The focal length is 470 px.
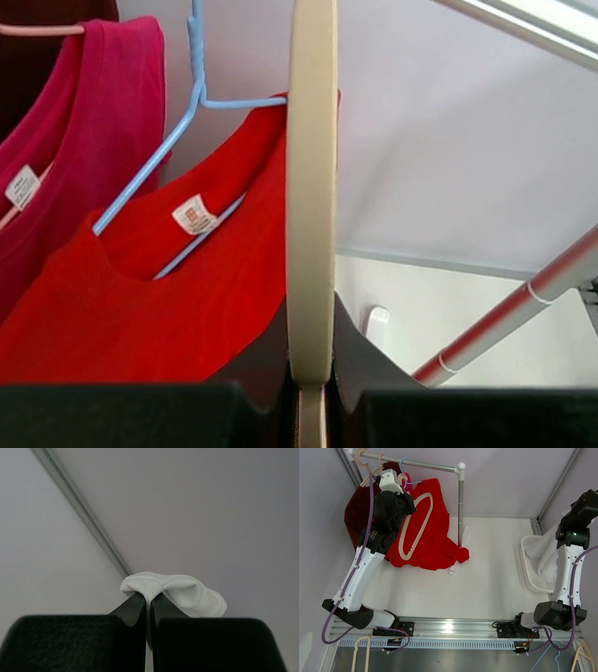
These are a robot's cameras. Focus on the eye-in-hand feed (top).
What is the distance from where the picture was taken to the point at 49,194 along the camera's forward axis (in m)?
0.321

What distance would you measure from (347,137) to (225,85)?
0.165 metres

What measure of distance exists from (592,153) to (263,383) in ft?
2.347

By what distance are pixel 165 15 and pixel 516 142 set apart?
1.506ft

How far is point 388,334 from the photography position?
706 mm

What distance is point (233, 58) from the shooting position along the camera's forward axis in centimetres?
51.5

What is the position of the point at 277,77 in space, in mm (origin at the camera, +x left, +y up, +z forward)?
(23, 164, 535)

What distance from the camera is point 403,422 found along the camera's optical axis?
3.2 centimetres

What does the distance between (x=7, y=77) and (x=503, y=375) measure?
28.58 inches

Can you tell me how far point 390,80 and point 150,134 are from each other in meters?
0.273

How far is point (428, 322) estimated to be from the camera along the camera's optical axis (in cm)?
73.9

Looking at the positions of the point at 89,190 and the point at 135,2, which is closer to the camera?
the point at 89,190

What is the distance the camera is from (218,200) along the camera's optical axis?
32.5cm

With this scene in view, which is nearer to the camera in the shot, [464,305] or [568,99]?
[568,99]

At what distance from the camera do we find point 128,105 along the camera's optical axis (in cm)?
38.8

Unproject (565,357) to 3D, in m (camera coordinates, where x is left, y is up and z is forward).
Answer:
(-0.452, -0.226, 0.768)

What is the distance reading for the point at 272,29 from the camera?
0.492m

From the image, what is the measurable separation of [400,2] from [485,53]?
120 millimetres

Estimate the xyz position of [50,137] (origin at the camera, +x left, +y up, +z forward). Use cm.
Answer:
(16.0, 5.5, 31.1)

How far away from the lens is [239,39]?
0.498 meters

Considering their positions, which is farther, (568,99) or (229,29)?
(568,99)

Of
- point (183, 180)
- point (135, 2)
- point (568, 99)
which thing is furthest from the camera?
point (568, 99)

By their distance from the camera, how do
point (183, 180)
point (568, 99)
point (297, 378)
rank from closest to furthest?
point (297, 378) < point (183, 180) < point (568, 99)
